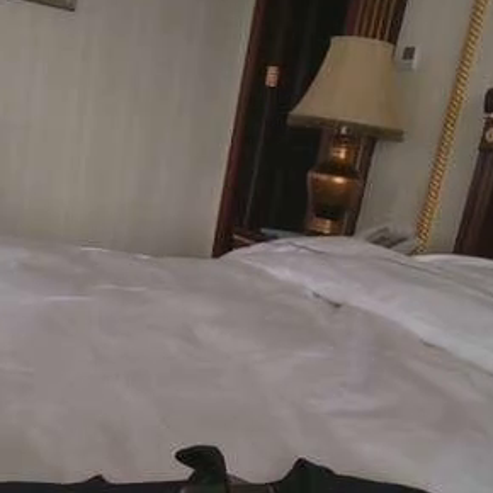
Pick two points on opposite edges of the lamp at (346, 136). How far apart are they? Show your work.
True span ≈ 65.0 cm
Endpoints: (336, 36), (355, 214)
Apparent span = √((355 - 336)² + (214 - 36)²) = 179 px
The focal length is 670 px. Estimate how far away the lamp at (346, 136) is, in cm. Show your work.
Depth = focal length × true span / apparent span = 670 × 65.0 / 179 = 243.3 cm
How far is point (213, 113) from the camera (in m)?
3.64
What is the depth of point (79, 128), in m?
3.35
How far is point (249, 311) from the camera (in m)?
1.06
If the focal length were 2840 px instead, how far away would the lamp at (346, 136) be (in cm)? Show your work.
Depth = focal length × true span / apparent span = 2840 × 65.0 / 179 = 1031.3 cm
